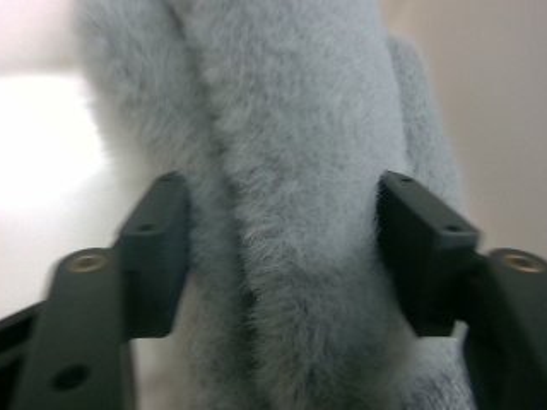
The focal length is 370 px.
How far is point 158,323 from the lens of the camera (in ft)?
0.268

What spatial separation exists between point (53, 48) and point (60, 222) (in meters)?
0.068

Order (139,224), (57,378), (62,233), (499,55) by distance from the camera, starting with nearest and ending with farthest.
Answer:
(57,378) → (139,224) → (62,233) → (499,55)

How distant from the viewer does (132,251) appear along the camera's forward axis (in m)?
0.076

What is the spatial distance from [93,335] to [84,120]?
10.1cm

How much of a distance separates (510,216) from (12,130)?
237mm

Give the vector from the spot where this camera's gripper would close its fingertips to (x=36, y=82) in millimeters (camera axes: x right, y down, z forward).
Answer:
(-89, -41, 27)

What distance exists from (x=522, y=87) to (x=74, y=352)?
10.66 inches

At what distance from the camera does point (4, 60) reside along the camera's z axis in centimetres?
13.0

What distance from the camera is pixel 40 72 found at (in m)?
0.136

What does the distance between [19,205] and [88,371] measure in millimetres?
101

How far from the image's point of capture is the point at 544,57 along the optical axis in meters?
0.245

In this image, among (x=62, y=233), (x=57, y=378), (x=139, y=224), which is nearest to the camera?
(x=57, y=378)

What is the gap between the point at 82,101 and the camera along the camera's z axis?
133 mm

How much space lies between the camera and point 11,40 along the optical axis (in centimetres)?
13.5

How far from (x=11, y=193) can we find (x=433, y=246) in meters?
0.133

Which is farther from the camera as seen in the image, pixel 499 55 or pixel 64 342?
pixel 499 55

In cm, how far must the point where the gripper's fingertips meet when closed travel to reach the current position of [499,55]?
20.3

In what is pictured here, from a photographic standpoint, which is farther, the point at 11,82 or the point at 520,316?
the point at 11,82

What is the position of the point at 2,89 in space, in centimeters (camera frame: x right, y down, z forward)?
(-9.9, -4.2, 13.0)

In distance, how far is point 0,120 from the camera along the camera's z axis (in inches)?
5.04

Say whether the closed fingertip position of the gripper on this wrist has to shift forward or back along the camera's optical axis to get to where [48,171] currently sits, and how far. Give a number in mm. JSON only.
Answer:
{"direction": "forward", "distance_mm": 23}

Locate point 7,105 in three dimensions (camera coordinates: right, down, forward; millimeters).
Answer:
(-97, -36, 130)

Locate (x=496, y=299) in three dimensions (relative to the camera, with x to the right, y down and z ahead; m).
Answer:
(0.040, 0.017, 0.068)

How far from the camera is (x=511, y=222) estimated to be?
0.673 feet

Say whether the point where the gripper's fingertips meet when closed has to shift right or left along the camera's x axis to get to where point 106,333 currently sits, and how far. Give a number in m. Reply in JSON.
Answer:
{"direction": "left", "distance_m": 0.026}
